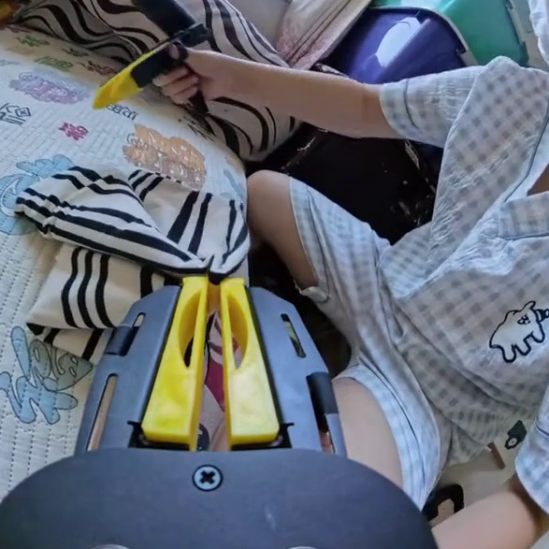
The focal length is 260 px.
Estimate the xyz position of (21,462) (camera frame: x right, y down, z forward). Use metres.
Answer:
(-0.200, 0.165, 0.113)

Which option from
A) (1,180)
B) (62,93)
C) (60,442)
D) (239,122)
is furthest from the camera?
(239,122)

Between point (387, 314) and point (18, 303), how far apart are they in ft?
1.739

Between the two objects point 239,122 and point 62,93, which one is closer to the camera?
point 62,93

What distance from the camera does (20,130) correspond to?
0.811ft

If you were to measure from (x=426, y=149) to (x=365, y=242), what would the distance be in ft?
1.941

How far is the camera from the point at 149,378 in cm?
6.8

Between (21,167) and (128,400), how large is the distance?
1.289ft

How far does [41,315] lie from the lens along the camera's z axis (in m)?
0.174

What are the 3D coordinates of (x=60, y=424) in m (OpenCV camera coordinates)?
(-0.182, 0.139, 0.158)

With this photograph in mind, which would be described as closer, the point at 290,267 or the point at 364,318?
the point at 364,318

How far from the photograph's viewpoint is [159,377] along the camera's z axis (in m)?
0.069

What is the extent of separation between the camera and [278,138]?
0.756 meters

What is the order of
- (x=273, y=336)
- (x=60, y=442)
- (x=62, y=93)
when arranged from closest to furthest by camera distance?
(x=273, y=336)
(x=60, y=442)
(x=62, y=93)

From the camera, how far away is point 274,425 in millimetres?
64

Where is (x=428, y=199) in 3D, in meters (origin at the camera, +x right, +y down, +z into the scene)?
(0.604, -0.276, 0.916)

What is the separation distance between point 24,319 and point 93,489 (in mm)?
248

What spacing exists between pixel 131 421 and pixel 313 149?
0.854 meters

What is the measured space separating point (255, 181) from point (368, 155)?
1.412 ft

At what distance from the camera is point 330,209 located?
60.7 cm

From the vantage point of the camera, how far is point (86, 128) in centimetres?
35.8

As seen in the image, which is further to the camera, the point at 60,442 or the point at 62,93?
the point at 62,93

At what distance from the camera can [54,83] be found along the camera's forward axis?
353 millimetres
